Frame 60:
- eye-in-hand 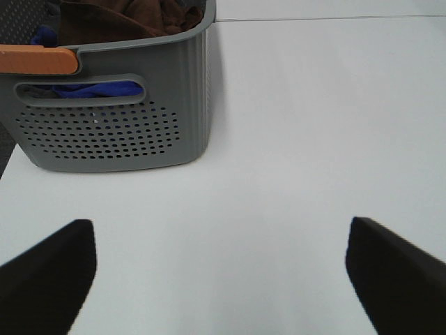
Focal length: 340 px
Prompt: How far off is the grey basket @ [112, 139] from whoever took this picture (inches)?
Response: 15.2 inches

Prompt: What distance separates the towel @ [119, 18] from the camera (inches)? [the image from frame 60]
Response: 17.6 inches

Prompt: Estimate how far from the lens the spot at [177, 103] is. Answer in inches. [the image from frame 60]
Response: 14.2 inches

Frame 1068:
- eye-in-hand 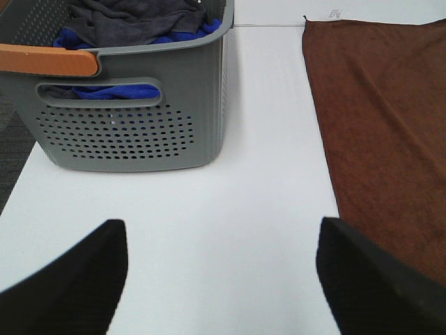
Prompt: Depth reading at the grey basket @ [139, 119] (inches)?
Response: 14.4 inches

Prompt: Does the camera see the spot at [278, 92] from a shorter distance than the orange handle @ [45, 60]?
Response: no

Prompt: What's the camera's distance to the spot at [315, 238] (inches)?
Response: 15.1 inches

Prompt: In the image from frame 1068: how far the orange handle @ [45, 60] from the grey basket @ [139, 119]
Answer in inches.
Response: 4.1 inches

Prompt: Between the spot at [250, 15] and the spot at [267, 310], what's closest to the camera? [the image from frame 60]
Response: the spot at [267, 310]

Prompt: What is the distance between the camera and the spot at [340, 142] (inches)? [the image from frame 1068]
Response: 18.7 inches

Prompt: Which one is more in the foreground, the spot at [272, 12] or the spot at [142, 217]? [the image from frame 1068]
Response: the spot at [142, 217]

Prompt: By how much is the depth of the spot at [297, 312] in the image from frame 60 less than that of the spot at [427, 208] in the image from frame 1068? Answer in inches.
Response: 2.9 inches

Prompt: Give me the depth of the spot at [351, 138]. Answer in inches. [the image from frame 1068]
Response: 18.9 inches

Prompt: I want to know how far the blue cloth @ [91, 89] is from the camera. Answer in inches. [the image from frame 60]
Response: 13.0 inches

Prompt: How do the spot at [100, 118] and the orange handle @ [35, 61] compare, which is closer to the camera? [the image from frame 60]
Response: the orange handle @ [35, 61]

